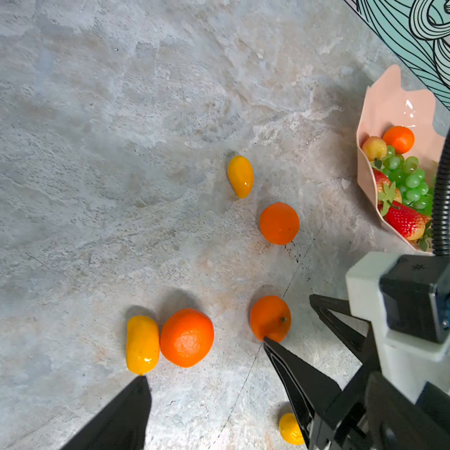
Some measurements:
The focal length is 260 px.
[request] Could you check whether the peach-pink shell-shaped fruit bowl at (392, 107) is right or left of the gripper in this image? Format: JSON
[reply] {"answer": "right"}
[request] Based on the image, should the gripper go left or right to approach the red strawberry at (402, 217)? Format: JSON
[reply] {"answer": "right"}
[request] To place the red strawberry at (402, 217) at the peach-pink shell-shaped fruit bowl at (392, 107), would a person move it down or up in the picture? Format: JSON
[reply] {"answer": "up"}
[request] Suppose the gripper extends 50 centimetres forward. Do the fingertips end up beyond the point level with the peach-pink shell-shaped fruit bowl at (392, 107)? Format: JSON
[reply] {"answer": true}
